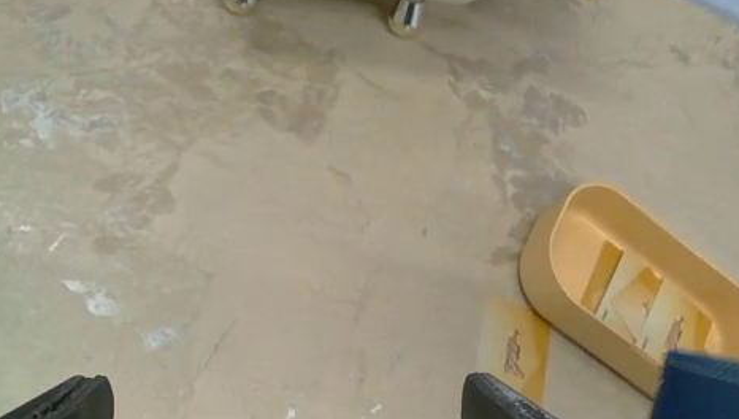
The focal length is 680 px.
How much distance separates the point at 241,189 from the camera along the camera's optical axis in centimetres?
42.8

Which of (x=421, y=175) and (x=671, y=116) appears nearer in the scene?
(x=421, y=175)

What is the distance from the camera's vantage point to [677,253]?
1.686 ft

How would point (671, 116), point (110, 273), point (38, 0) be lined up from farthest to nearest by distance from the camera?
1. point (671, 116)
2. point (38, 0)
3. point (110, 273)

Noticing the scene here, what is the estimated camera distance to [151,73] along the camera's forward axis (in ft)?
1.423

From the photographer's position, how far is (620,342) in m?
0.451

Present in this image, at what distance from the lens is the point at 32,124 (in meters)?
0.390

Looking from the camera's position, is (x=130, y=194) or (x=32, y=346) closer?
(x=32, y=346)

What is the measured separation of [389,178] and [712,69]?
1.231 ft

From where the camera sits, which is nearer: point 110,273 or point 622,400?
point 110,273

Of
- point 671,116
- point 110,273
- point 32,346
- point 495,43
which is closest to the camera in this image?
point 32,346

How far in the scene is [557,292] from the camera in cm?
44.9

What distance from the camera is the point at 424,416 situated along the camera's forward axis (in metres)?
0.418

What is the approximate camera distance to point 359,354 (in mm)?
417

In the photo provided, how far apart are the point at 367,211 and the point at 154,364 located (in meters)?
0.171

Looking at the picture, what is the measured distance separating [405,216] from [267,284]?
112 mm

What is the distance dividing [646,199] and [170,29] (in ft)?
1.272

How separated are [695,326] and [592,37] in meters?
0.258

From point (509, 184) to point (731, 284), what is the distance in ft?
0.581

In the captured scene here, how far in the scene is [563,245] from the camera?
0.507 metres

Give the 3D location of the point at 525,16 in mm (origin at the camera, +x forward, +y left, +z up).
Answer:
(592, -128, 158)

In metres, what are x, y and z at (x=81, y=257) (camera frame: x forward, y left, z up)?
(0.372, 0.162, -0.027)

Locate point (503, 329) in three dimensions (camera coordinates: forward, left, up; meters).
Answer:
(0.466, -0.090, -0.082)
